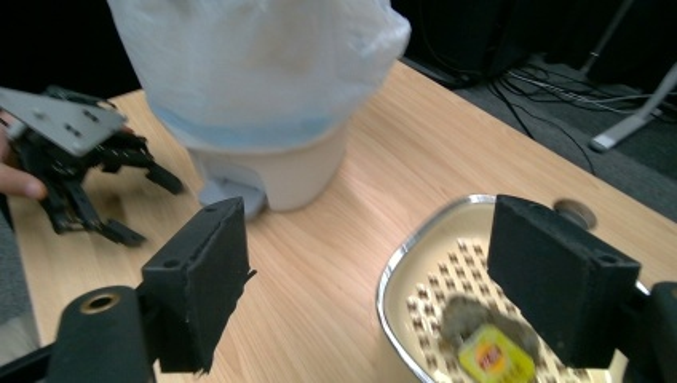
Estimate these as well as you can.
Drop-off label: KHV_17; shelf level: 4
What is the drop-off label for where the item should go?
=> The drop-off label is KHV_17.
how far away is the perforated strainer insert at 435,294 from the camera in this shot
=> ~215 mm
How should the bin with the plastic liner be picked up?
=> Upright, gripping the rigid sides.
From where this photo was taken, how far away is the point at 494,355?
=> ~188 mm
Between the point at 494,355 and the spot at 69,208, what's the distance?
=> ~365 mm
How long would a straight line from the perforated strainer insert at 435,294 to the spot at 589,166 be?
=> ~1600 mm
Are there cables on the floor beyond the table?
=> Yes, several cables lie on the floor behind the table.
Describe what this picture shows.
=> A wooden table holds a small lined bin and a cream basket with a yellow item inside, while a hand holds a black mechanical gripper at the left and dark gripper jaws fill the foreground.
